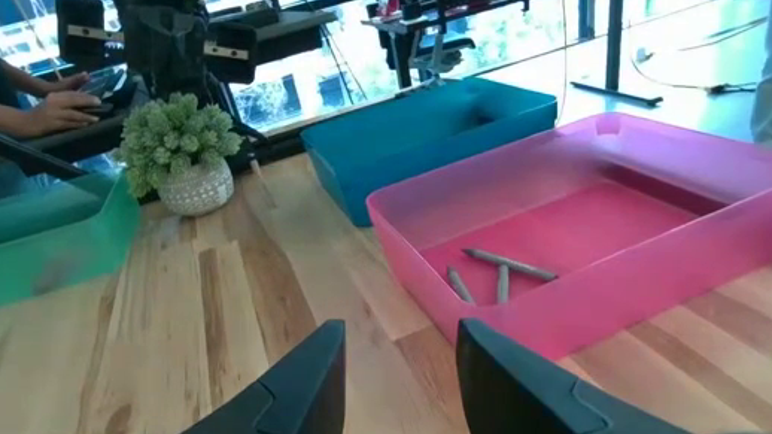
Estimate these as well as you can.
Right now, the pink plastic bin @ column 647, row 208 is 389 millimeters from the gripper tips.
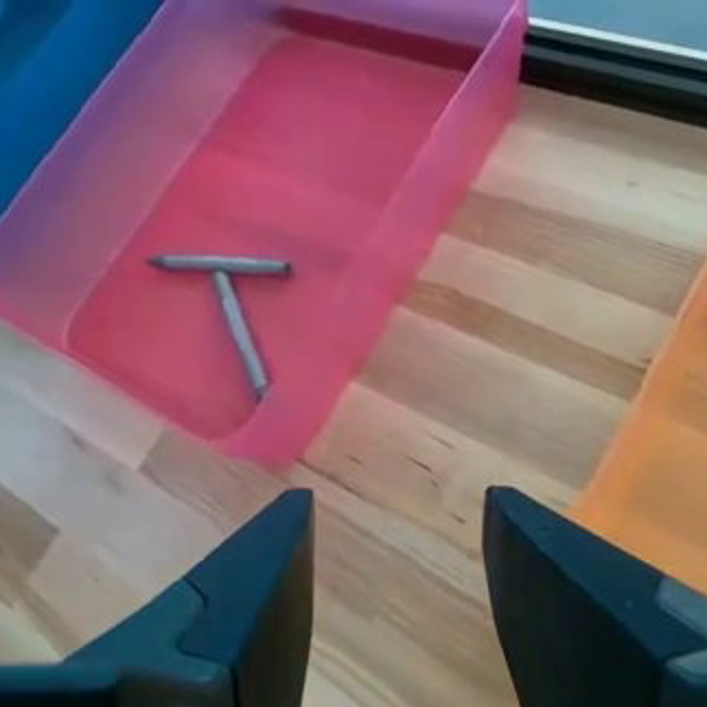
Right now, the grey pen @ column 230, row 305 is 270 millimeters from the gripper tips.
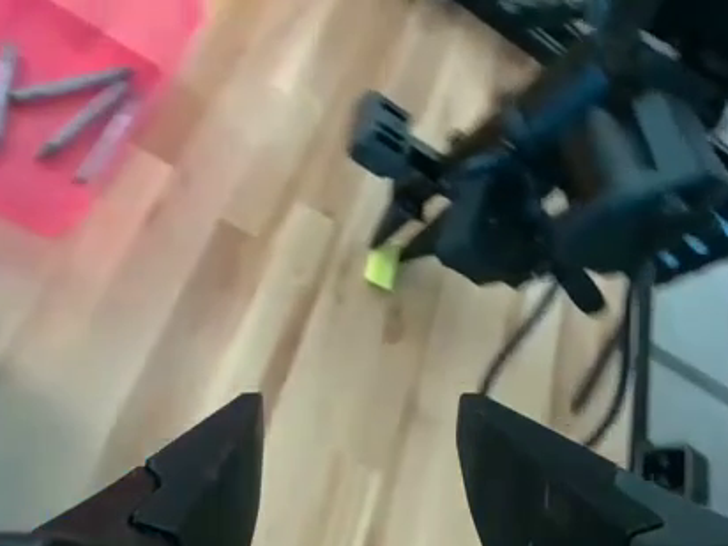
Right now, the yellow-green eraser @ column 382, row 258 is 357 millimeters from the gripper tips.
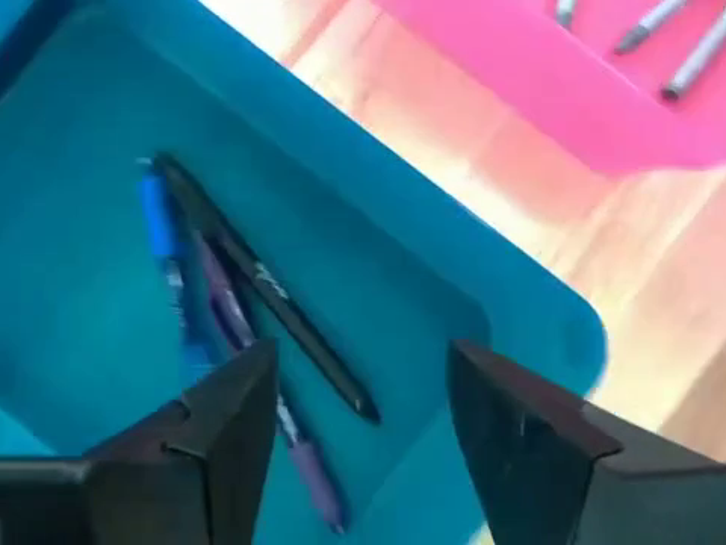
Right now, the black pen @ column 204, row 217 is 130 millimeters from the gripper tips.
